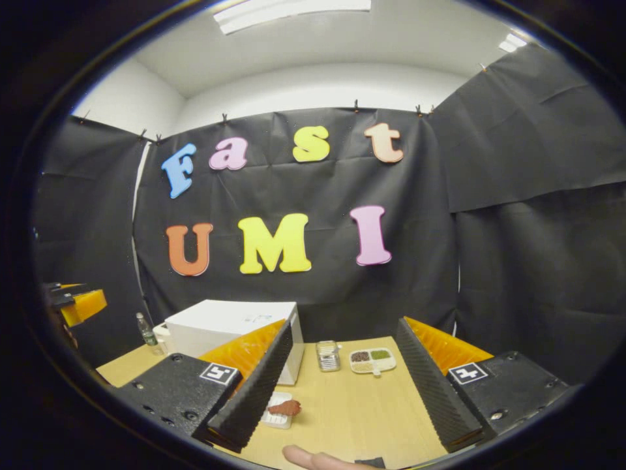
How much farther away does the surface at column 432, row 190 sit than the divided white plate at column 373, row 359? Roughly is fine. Reply in plain English. -> 0.31 metres farther.
Figure out whether the surface at column 330, row 95 or the surface at column 400, row 132 is nearer the camera. Reply in plain English. -> The surface at column 400, row 132, I think.
Estimate depth: the surface at column 376, row 379. Roughly is fine. Reply in plain English. -> 0.50 metres from the camera.
Tell me how far into the scene the surface at column 388, row 307 sits, measured from the camera. Roughly is fine. Reply in plain English. -> It's roughly 0.91 metres from the lens.
how about the surface at column 380, row 202, is it farther than 0.4 metres from the camera
(yes/no) -> Yes.
depth from camera for the surface at column 460, row 151
Roughly is fine. Reply in plain English. -> That's 0.77 metres.
